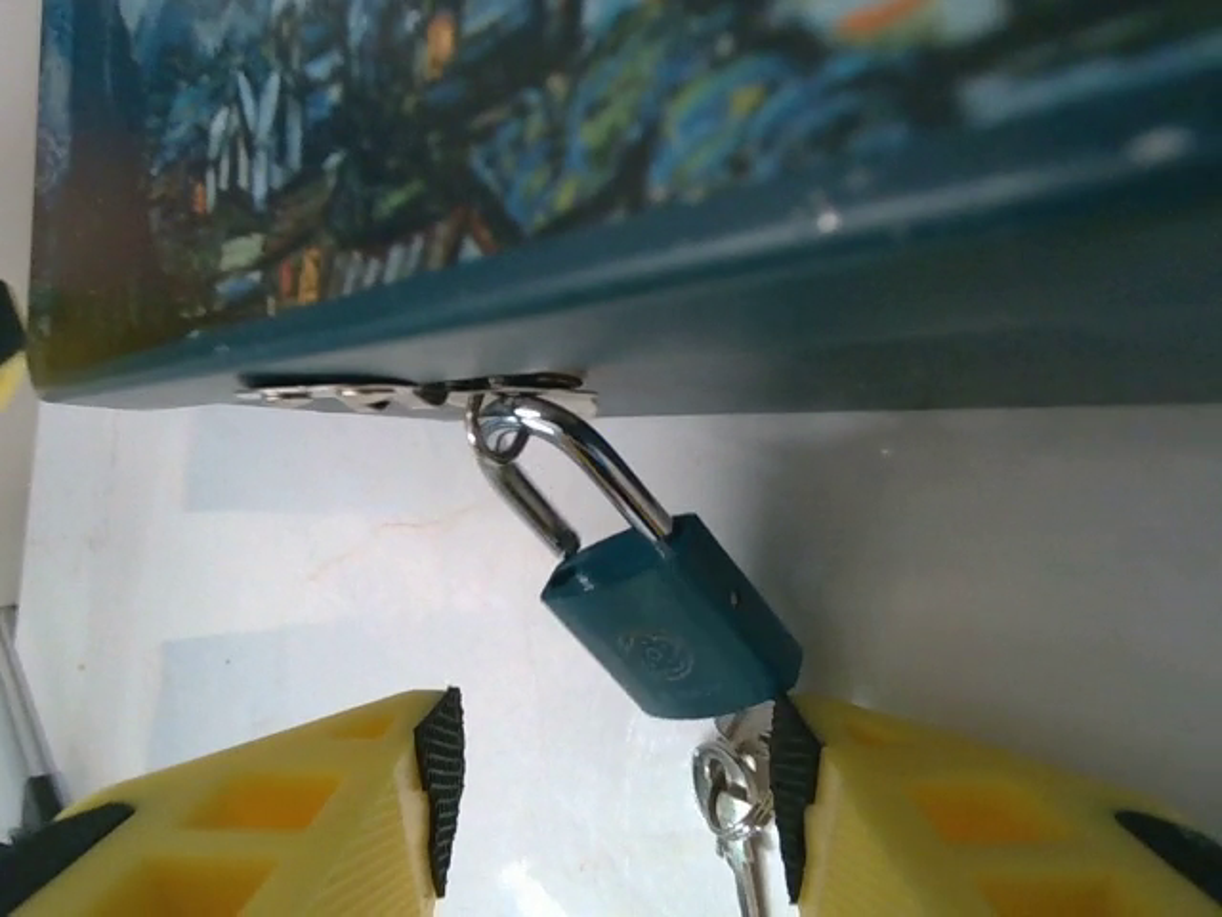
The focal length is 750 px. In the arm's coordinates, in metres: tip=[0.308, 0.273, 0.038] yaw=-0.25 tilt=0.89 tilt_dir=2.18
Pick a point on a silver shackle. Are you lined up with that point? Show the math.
Silver shackle: at (638, 507)
Where the gripper would land if lowered straight down: (651, 717)
Gap right in the image: about 0.007 m
Gap up in the image: about 0.028 m
Image right, in the arm's axes = (cos(yaw), sin(yaw)) = (cos(-0.25), sin(-0.25)) = (0.969, -0.247)
Image up, in the arm's axes = (-sin(yaw), cos(yaw)) = (0.247, 0.969)
Move = gap right * image right + gap up * image up = 0.007 * (0.969, -0.247) + 0.028 * (0.247, 0.969) = (0.014, 0.025) m
New position = tip + move = (0.308, 0.273) + (0.014, 0.025) = (0.322, 0.298) m
Distance to move = sqrt(0.014^2 + 0.025^2) = 0.029 m
Lined up (within 0.02 m)? 0.029 >= 0.02, so no
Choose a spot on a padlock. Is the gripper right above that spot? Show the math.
Padlock: at (655, 600)
Where the gripper would land if lowered straight down: (651, 717)
Gap right in the image: about 0.006 m
Gap up in the image: about 0.016 m
Image right, in the arm's axes = (cos(yaw), sin(yaw)) = (cos(-0.25), sin(-0.25)) = (0.969, -0.247)
Image up, in the arm's axes = (-sin(yaw), cos(yaw)) = (0.247, 0.969)
Move = gap right * image right + gap up * image up = 0.006 * (0.969, -0.247) + 0.016 * (0.247, 0.969) = (0.010, 0.014) m
New position = tip + move = (0.308, 0.273) + (0.010, 0.014) = (0.318, 0.287) m
Distance to move = sqrt(0.010^2 + 0.014^2) = 0.017 m
Lined up (within 0.02 m)? 0.017 < 0.02, so yes
